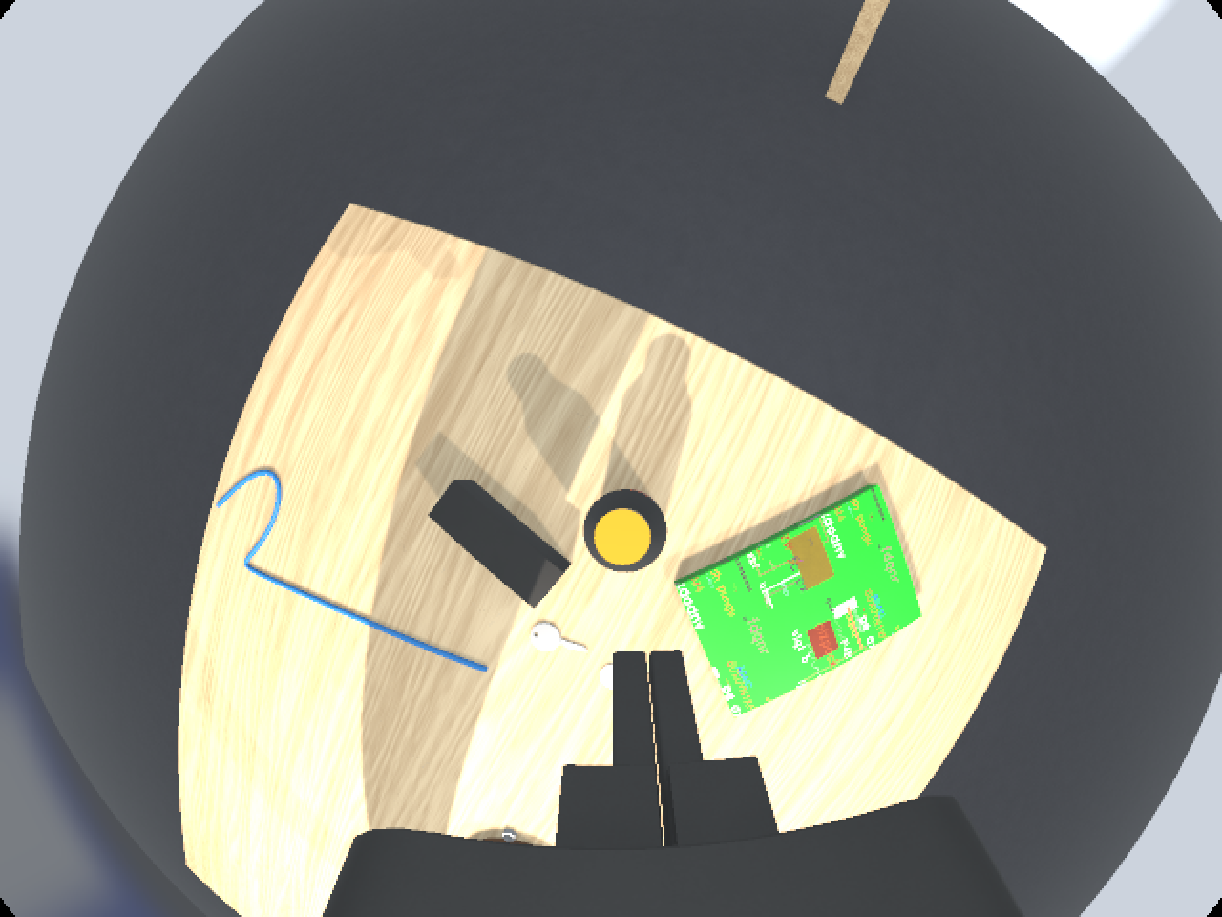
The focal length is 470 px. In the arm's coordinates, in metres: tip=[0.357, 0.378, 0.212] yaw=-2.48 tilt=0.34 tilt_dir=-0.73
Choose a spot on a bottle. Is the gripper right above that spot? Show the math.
Bottle: pixel (625, 530)
Going straight down, the gripper lands at: (645, 559)
Gap right in the image ~ -0.011 m
Gap up in the image ~ 0.033 m
Image right, in the arm's axes = (cos(yaw), sin(yaw)) = (cos(-2.48), sin(-2.48)) = (-0.789, -0.614)
Image up, in the arm's axes = (-sin(yaw), cos(yaw)) = (0.614, -0.789)
Move = gap right * image right + gap up * image up = -0.011 * (-0.789, -0.614) + 0.033 * (0.614, -0.789) = (0.029, -0.019) m
New position = tip + move = (0.357, 0.378) + (0.029, -0.019) = (0.386, 0.359) m
Length of the move = sqrt(0.029**2 + (-0.019)**2) = 0.035 m
Lined up (within 0.02 m)? 0.035 >= 0.02, so no
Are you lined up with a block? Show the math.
Block: pixel (499, 541)
Going straight down, the gripper lands at: (645, 559)
Gap right in the image ~ -0.103 m
Gap up in the image ~ 0.017 m
Image right, in the arm's axes = (cos(yaw), sin(yaw)) = (cos(-2.48), sin(-2.48)) = (-0.789, -0.614)
Image up, in the arm's axes = (-sin(yaw), cos(yaw)) = (0.614, -0.789)
Move = gap right * image right + gap up * image up = -0.103 * (-0.789, -0.614) + 0.017 * (0.614, -0.789) = (0.092, 0.050) m
New position = tip + move = (0.357, 0.378) + (0.092, 0.050) = (0.449, 0.428) m
Length of the move = sqrt(0.092**2 + 0.050**2) = 0.105 m
Lined up (within 0.02 m)? 0.105 >= 0.02, so no
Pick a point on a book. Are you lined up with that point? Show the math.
Book: pixel (802, 600)
Going straight down, the gripper lands at: (645, 559)
Gap right in the image ~ 0.121 m
Gap up in the image ~ -0.033 m
Image right, in the arm's axes = (cos(yaw), sin(yaw)) = (cos(-2.48), sin(-2.48)) = (-0.789, -0.614)
Image up, in the arm's axes = (-sin(yaw), cos(yaw)) = (0.614, -0.789)
Move = gap right * image right + gap up * image up = 0.121 * (-0.789, -0.614) + (-0.033) * (0.614, -0.789) = (-0.116, -0.048) m
New position = tip + move = (0.357, 0.378) + (-0.116, -0.048) = (0.241, 0.330) m
Length of the move = sqrt((-0.116)**2 + (-0.048)**2) = 0.126 m
Lined up (within 0.02 m)? 0.126 >= 0.02, so no
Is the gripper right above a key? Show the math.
Key: pixel (550, 639)
Going straight down, the gripper lands at: (645, 559)
Gap right in the image ~ -0.075 m
Gap up in the image ~ -0.066 m
Image right, in the arm's axes = (cos(yaw), sin(yaw)) = (cos(-2.48), sin(-2.48)) = (-0.789, -0.614)
Image up, in the arm's axes = (-sin(yaw), cos(yaw)) = (0.614, -0.789)
Move = gap right * image right + gap up * image up = -0.075 * (-0.789, -0.614) + (-0.066) * (0.614, -0.789) = (0.019, 0.098) m
New position = tip + move = (0.357, 0.378) + (0.019, 0.098) = (0.376, 0.476) m
Length of the move = sqrt(0.019**2 + 0.098**2) = 0.100 m
Lined up (within 0.02 m)? 0.100 >= 0.02, so no
